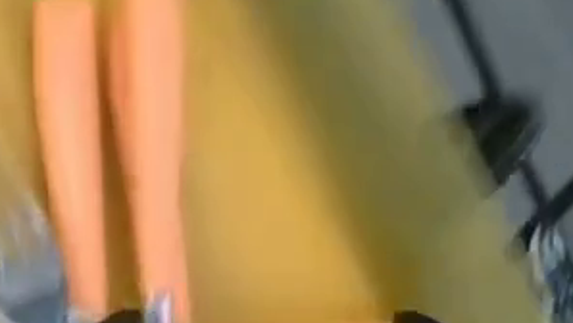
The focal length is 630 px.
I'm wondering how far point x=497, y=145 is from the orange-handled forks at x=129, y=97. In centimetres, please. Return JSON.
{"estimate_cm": 14.8}

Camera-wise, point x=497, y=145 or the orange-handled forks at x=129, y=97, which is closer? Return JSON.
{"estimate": "orange-handled forks at x=129, y=97"}

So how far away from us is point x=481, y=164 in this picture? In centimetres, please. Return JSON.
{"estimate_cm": 24.9}

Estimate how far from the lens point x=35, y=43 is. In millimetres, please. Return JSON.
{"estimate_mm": 187}

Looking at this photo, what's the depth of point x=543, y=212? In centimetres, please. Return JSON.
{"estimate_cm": 181.9}

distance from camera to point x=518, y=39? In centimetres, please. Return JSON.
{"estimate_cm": 189.0}

